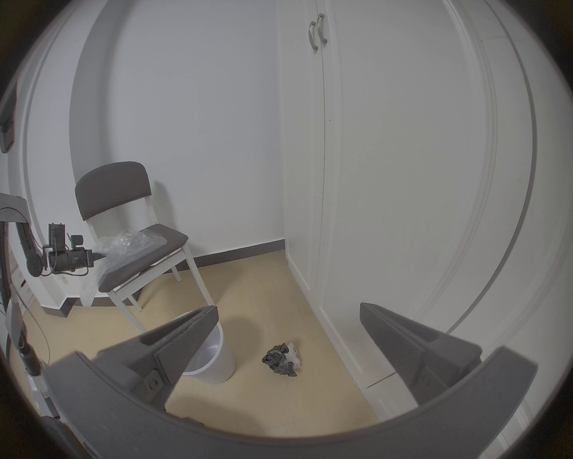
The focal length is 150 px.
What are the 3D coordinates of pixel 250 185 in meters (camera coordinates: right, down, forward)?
(-0.213, -0.277, 0.918)

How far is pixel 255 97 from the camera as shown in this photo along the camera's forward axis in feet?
2.254

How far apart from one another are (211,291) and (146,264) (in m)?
0.509

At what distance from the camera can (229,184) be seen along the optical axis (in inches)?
34.45

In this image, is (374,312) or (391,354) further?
(374,312)

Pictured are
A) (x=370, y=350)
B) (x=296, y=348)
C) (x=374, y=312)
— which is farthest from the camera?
(x=296, y=348)

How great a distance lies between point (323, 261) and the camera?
0.499 meters

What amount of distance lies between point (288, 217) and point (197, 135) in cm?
67.6

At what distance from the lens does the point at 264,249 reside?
116.7 centimetres

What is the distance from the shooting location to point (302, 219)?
604 mm

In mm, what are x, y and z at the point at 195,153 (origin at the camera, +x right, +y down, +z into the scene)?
(-499, -426, 730)

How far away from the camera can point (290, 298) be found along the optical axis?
81.1cm

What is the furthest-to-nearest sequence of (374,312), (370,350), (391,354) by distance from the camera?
(370,350) → (374,312) → (391,354)

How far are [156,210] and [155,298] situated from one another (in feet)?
1.831

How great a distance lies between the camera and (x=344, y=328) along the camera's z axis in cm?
42.9

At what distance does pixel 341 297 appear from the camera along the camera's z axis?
1.400 ft

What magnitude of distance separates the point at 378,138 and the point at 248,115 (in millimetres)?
794

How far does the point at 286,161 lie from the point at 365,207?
1.513 feet

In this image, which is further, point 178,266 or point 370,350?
point 178,266

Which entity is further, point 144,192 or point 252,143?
point 252,143

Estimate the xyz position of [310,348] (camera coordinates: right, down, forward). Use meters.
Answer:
(0.106, 0.506, 0.556)

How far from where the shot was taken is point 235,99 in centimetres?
66.1

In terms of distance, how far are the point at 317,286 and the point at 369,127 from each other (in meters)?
0.540
